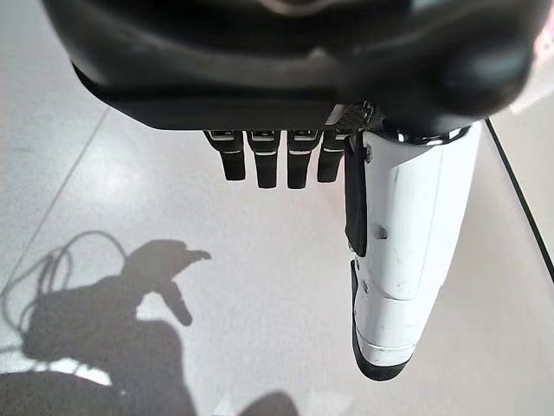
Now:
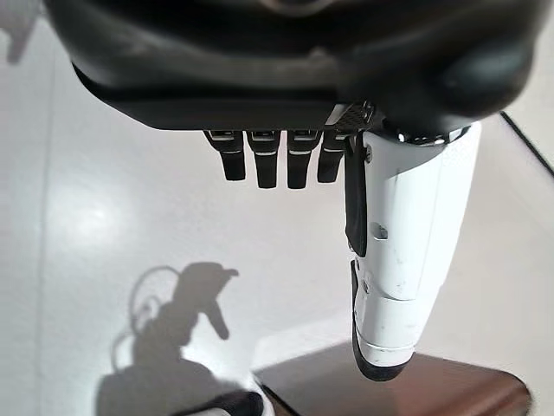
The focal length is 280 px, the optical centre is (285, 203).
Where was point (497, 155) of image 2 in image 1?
[527, 284]
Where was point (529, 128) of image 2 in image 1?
out of view
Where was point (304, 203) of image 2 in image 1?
[332, 250]
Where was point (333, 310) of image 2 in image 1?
[321, 381]
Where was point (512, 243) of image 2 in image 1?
[519, 383]
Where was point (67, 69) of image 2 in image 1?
hidden
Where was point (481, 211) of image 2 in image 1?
[498, 336]
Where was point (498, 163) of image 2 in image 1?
[526, 292]
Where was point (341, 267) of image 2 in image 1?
[345, 335]
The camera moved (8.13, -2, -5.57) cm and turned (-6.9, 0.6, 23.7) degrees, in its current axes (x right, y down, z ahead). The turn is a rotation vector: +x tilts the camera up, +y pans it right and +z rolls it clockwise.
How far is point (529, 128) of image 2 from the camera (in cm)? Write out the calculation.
Same point in image 1: out of view, so can't triangulate
Estimated depth ~ 130.3 cm
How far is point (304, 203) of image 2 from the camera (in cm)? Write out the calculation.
Same point in image 1: (332, 250)
Lens distortion: small
With the camera's turn undone = (332, 250) rotated by (6.9, -0.6, -23.7) degrees = (337, 195)
Shift in x = 337 - 304 = 33 px
Pixels from centre = 337 - 285 = 52 px
Depth = (focal length * move right - pixels from centre * move ahead) / shift = (280 * 8.13 - 52 * (-5.57)) / 33 = (2276.4 - (-289.64)) / 33 = 2566.04 / 33 = 77.8 cm
